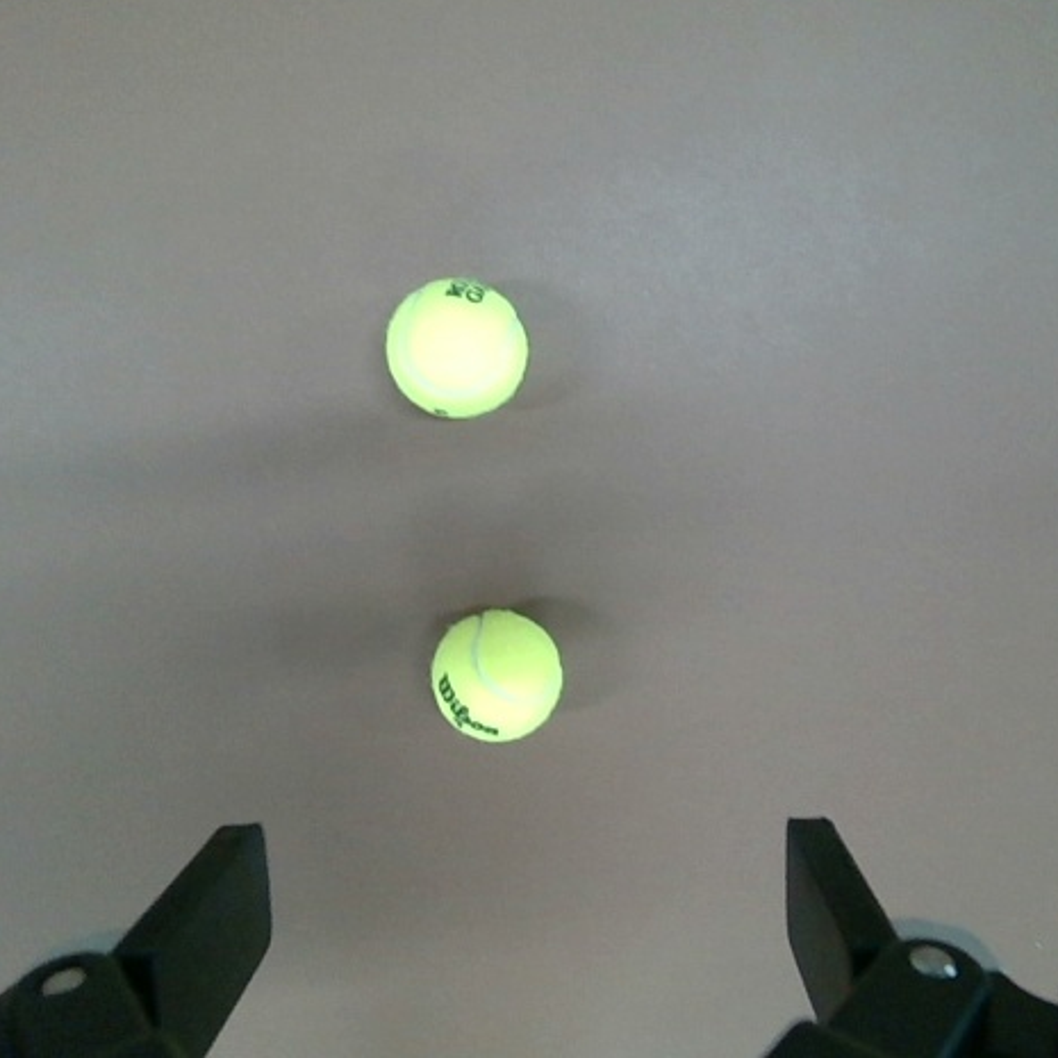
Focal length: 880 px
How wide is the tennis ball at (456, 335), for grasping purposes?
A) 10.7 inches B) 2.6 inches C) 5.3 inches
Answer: B)
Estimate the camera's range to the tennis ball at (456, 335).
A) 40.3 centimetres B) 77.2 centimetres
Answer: A)
